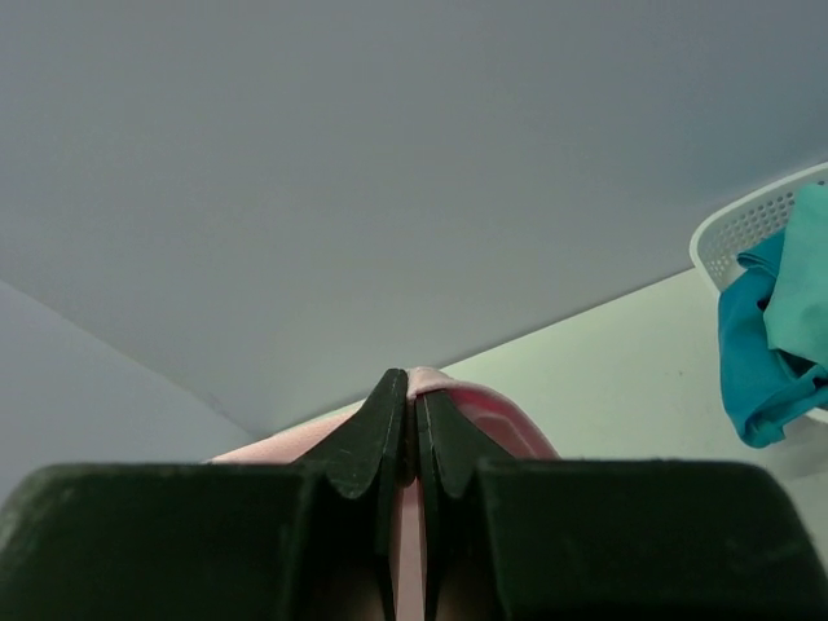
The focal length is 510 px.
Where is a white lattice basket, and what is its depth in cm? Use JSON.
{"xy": [752, 219], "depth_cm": 67.4}
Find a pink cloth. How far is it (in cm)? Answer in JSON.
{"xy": [512, 421], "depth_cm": 14.6}
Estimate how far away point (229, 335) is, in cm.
93.1
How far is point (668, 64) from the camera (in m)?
0.571
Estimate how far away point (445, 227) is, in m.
0.741
